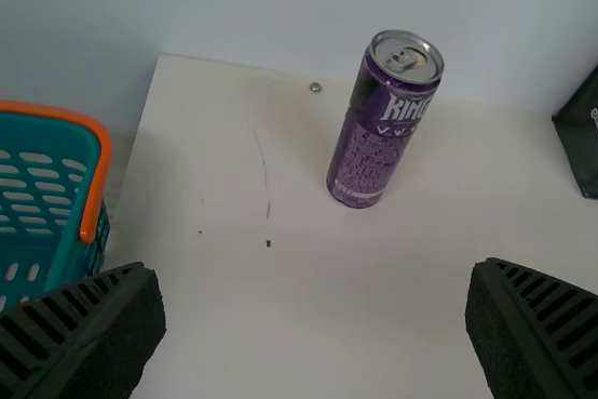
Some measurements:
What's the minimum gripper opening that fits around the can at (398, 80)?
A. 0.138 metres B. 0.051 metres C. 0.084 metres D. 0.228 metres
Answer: B
